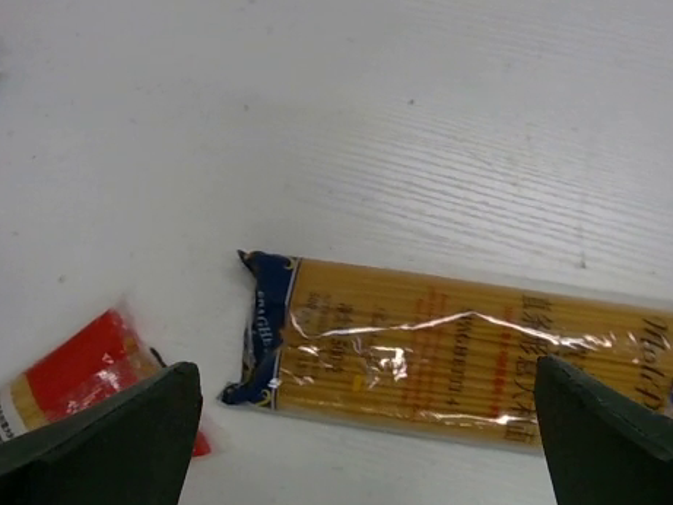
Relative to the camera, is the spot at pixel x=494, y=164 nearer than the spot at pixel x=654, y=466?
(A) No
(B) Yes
(A) No
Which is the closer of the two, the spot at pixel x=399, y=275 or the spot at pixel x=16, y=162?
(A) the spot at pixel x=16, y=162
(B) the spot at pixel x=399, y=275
(B) the spot at pixel x=399, y=275
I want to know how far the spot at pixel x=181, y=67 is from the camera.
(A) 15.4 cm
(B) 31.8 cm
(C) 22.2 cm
(B) 31.8 cm
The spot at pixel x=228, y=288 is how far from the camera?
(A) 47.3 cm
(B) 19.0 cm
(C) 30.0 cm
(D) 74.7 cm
(C) 30.0 cm
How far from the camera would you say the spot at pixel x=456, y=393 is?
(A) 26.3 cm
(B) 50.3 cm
(A) 26.3 cm
